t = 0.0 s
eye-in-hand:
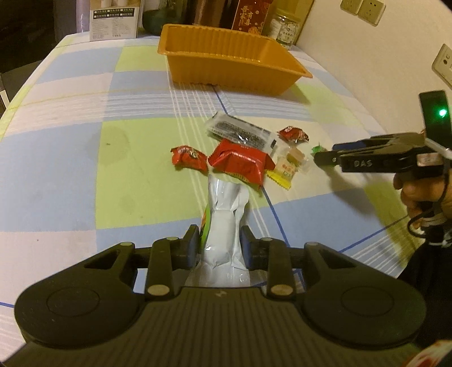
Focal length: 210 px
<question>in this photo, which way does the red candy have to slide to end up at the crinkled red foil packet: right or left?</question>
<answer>right</answer>
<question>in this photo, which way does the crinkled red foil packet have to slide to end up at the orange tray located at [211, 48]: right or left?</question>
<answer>left</answer>
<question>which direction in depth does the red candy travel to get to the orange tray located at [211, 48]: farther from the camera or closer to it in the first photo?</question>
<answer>farther</answer>
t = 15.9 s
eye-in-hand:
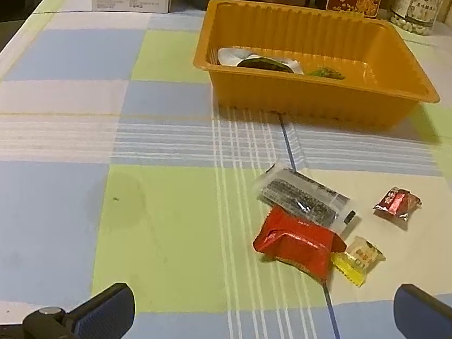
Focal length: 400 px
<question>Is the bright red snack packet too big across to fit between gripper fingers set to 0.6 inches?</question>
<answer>yes</answer>
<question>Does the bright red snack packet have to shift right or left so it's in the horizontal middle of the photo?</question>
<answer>left</answer>
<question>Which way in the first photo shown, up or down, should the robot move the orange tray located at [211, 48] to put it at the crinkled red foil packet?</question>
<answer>down</answer>
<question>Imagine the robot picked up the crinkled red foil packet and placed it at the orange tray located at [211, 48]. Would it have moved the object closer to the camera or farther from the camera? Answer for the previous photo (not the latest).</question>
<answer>farther</answer>
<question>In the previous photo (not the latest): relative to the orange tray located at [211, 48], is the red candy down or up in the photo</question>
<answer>down</answer>
